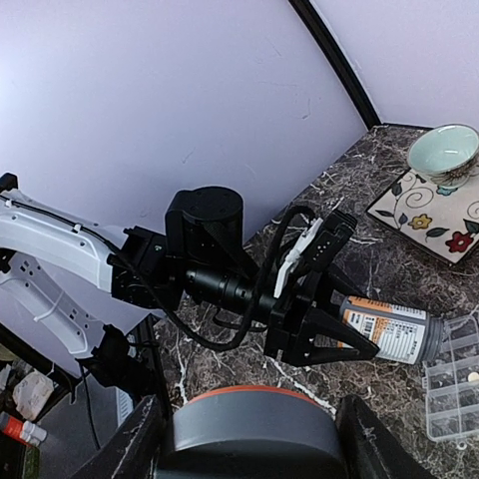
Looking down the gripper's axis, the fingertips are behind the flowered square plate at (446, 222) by 33.1 cm.
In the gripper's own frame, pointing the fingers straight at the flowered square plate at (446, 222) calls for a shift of 27.1 cm to the right and 7.2 cm down.
